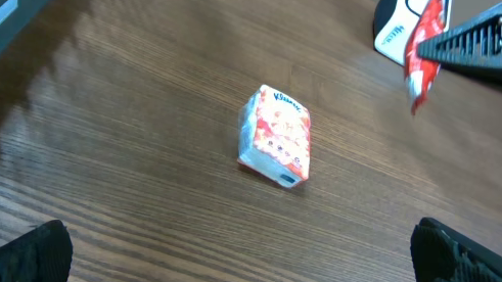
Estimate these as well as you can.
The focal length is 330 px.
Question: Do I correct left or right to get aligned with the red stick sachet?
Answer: Confirmed: right.

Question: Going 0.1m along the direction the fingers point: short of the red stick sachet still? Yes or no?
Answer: Yes.

